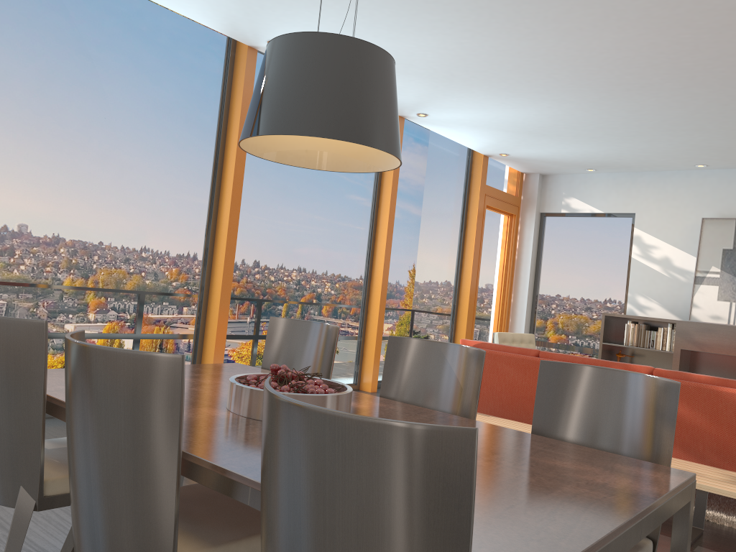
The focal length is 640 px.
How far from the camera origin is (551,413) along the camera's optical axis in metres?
2.31

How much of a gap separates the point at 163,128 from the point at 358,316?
306cm

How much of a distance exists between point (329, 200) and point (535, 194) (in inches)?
163

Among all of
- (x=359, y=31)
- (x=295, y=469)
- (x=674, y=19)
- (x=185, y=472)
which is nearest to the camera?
(x=295, y=469)

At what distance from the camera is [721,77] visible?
5.14 metres

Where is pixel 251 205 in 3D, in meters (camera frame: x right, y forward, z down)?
(-1.08, 5.92, -0.61)

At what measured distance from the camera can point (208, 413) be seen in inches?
80.0

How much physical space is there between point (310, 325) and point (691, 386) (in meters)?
2.32

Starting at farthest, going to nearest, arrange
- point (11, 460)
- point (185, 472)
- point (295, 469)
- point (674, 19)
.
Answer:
point (674, 19) → point (11, 460) → point (185, 472) → point (295, 469)

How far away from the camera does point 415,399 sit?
2.72 m

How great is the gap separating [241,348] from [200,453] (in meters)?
4.42

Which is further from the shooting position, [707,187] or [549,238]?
[549,238]

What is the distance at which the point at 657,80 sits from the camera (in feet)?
17.5

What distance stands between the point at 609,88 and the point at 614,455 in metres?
4.46

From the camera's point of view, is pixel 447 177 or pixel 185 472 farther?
pixel 447 177

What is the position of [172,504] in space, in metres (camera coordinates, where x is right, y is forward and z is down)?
(-0.45, 1.47, 0.54)

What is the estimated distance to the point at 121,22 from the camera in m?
4.83

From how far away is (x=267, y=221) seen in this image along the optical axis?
6.08 meters

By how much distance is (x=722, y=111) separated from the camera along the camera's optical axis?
5.97 meters

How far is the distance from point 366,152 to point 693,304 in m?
6.90

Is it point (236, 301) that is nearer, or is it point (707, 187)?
point (236, 301)

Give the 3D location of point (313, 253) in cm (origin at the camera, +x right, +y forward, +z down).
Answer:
(-56, 659, -18)

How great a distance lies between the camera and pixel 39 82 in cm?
440
